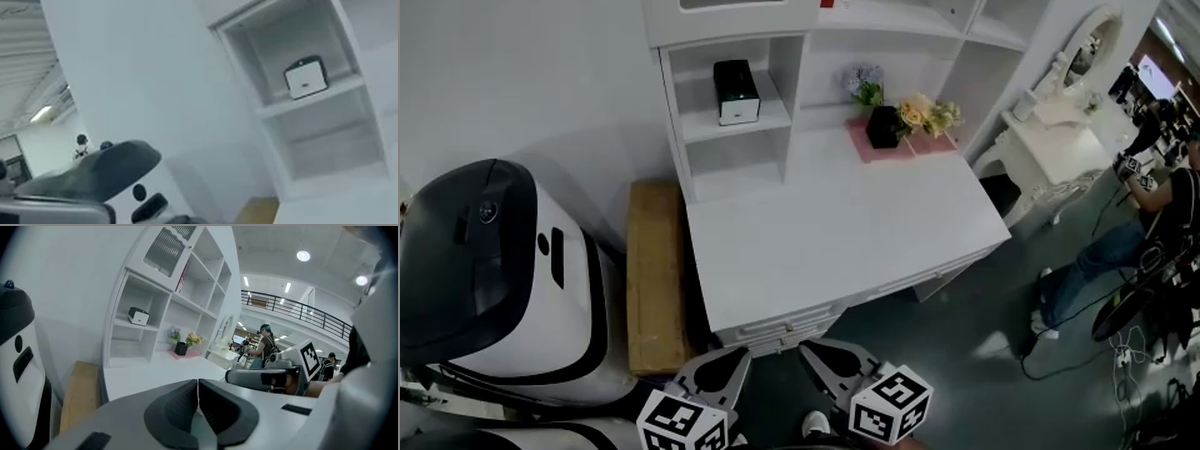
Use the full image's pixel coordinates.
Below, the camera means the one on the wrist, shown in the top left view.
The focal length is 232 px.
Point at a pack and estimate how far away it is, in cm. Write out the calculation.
Location: (306, 77)
Opposite edges: (287, 83), (324, 71)
Span in pixels = √((324 - 287)² + (83 - 71)²) = 39 px
True span ≈ 9.0 cm
Distance = focal length · true span / span in pixels = 232 · 9.0 / 39 = 53.5 cm
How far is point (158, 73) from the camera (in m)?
1.019
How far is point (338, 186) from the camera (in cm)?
53.0
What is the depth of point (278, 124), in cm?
71.6
